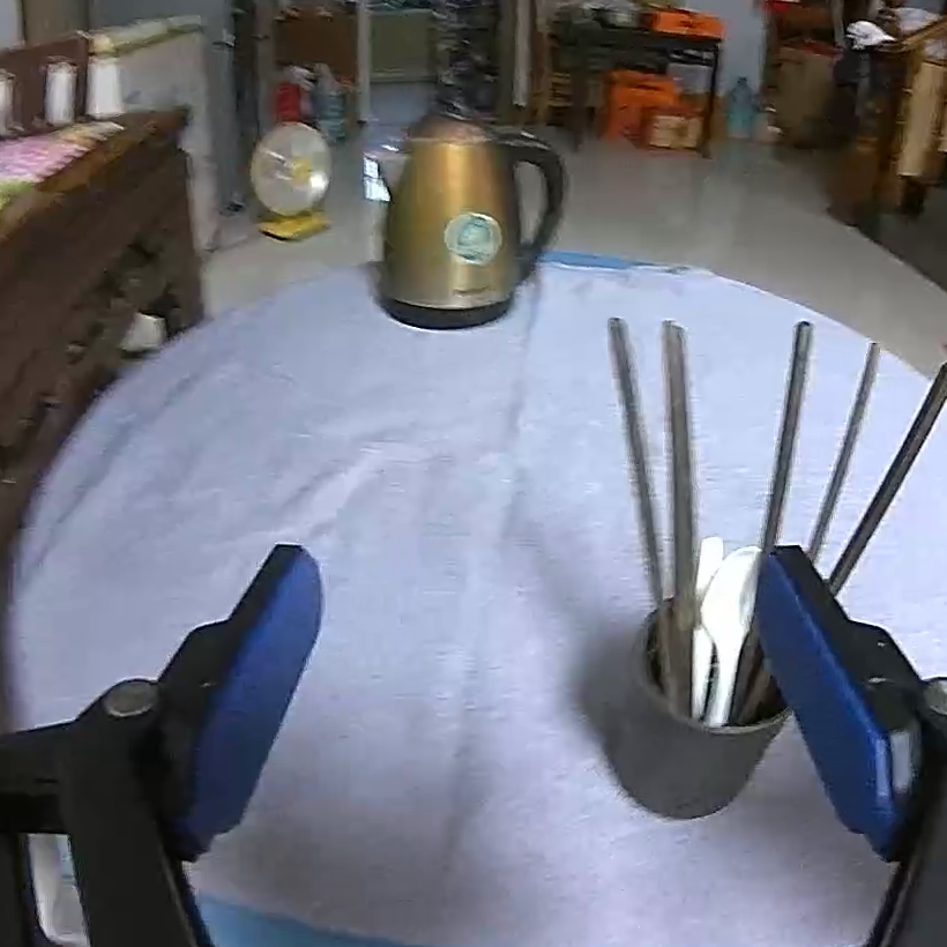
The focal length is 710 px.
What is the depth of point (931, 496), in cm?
54.3
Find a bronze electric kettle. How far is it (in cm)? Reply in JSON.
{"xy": [453, 262], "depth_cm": 72.4}
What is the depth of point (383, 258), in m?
0.758
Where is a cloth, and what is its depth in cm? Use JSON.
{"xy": [440, 878], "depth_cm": 27.7}
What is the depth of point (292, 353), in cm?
70.0
